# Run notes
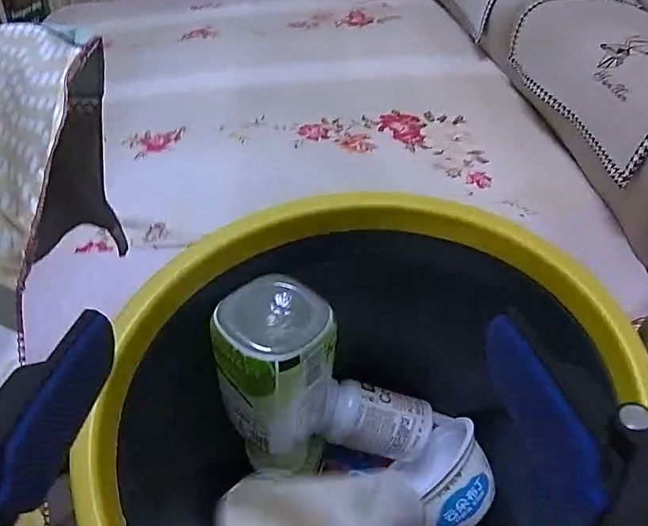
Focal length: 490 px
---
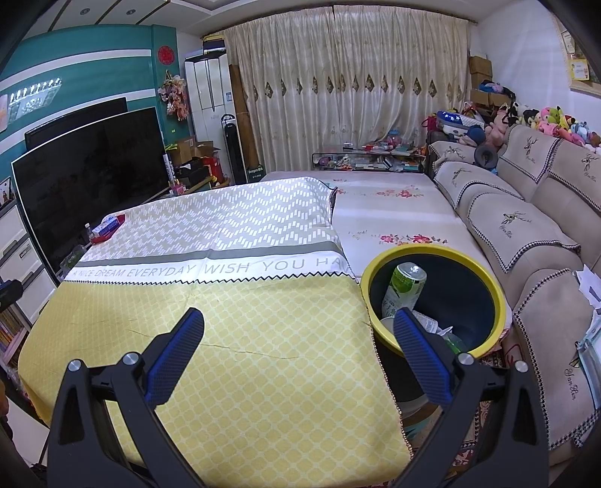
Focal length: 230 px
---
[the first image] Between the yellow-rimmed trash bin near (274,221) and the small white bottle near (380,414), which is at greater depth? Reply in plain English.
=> Between the small white bottle near (380,414) and the yellow-rimmed trash bin near (274,221), the one that lies farther from the camera is the small white bottle.
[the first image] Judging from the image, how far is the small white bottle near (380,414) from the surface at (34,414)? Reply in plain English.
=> Between the small white bottle near (380,414) and the surface at (34,414), the distance is 0.25 meters.
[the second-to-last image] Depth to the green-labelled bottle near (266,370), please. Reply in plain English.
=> Along the camera's viewing axis, the green-labelled bottle near (266,370) is 0.21 meters out.
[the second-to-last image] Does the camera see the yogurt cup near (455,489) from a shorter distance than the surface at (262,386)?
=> No.
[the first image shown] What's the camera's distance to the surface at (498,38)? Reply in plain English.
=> The distance from the camera to the surface at (498,38) is 1.21 meters.
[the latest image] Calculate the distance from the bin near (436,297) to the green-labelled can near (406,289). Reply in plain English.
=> The distance from the bin near (436,297) to the green-labelled can near (406,289) is 0.11 meters.
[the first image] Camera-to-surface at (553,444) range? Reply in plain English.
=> The distance from the camera to the surface at (553,444) is 0.08 meters.
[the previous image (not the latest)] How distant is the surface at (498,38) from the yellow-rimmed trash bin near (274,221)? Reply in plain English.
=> The estimated distance from the surface at (498,38) to the yellow-rimmed trash bin near (274,221) is 1.26 meters.
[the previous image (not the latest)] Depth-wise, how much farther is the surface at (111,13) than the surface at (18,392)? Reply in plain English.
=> The extra depth of the surface at (111,13) over the surface at (18,392) is 1.77 meters.
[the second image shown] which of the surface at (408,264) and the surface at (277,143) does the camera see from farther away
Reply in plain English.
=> Of the pair the surface at (408,264) and the surface at (277,143), the one farther out is the surface at (277,143).
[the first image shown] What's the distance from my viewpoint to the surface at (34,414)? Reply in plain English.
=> The surface at (34,414) sits 0.08 meters from the camera.
